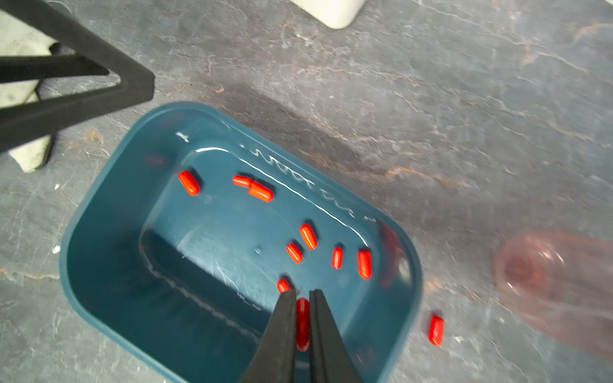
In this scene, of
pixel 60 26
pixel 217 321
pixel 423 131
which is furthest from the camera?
pixel 423 131

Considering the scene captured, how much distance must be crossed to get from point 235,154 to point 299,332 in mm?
175

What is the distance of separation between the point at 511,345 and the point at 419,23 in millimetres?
329

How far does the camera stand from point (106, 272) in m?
0.178

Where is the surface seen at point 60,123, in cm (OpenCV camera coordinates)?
(-10.5, -2.5, 9.3)

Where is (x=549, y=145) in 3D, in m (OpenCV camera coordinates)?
(0.269, -0.040, 0.232)

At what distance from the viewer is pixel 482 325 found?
0.214 metres

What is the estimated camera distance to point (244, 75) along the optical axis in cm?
23.3

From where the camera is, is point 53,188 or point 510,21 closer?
point 53,188

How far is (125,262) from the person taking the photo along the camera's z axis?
19.5 cm

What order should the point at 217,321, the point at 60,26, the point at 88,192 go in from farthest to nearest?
the point at 217,321
the point at 88,192
the point at 60,26

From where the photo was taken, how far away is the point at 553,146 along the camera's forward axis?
0.761ft

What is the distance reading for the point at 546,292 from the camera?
214mm

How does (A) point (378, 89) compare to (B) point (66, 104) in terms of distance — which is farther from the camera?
(A) point (378, 89)

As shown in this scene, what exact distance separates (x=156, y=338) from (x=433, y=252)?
0.258m

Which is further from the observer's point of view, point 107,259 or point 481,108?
point 481,108

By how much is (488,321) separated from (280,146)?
268 millimetres

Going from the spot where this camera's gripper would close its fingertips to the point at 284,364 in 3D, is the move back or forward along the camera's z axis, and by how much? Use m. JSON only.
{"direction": "back", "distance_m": 0.036}

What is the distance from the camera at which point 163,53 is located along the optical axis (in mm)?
234

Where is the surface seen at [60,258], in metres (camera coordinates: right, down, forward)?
(-0.170, 0.048, 0.150)

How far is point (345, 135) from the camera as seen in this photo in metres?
0.229

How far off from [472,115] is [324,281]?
0.230 metres

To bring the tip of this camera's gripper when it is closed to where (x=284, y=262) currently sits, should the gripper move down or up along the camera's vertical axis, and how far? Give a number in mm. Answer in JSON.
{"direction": "down", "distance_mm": 21}

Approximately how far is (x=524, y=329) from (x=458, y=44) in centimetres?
28.8

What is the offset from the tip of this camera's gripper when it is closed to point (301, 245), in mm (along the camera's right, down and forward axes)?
(-1, 5, 119)

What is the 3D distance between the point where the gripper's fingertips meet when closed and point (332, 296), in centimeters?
12.9

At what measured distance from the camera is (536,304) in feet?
0.703
